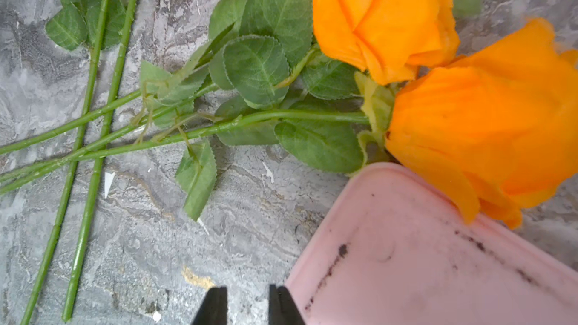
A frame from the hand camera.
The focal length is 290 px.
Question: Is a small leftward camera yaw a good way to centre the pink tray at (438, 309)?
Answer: No.

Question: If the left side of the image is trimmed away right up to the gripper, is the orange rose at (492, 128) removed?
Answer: No.

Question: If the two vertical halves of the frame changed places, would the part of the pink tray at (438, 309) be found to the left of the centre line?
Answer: Yes.

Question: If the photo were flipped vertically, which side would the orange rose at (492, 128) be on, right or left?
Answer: Right.

